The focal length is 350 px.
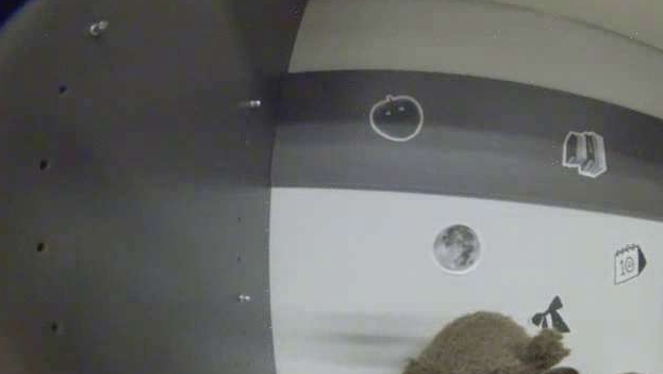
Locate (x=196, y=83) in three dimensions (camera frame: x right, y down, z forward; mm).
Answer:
(-79, -71, 179)

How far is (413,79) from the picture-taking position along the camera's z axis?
0.890ft

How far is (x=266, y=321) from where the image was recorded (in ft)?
0.894

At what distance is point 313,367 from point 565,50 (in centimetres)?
42.1

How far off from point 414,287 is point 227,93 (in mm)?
220

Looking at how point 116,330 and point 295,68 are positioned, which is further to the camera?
point 295,68

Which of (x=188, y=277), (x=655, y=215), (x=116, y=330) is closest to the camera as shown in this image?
(x=116, y=330)

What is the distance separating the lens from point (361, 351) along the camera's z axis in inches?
10.42

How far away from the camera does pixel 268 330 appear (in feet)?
0.907

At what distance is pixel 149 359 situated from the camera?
0.134 m

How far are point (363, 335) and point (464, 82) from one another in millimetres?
262

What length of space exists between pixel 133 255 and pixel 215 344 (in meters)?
0.101

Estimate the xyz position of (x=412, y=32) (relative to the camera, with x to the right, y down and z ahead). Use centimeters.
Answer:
(6.2, -16.3, 27.6)

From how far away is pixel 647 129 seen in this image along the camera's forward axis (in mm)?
226

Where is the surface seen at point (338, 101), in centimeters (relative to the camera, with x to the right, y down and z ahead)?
(0.4, -8.2, 28.1)

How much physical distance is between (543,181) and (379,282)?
170mm

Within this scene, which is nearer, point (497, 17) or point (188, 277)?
point (188, 277)

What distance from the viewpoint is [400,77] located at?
10.77 inches

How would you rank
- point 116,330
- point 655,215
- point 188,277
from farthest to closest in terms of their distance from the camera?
1. point 655,215
2. point 188,277
3. point 116,330

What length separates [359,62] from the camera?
11.09 inches

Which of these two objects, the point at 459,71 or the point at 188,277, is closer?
the point at 188,277

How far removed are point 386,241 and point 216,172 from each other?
14.4cm

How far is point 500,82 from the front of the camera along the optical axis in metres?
0.258
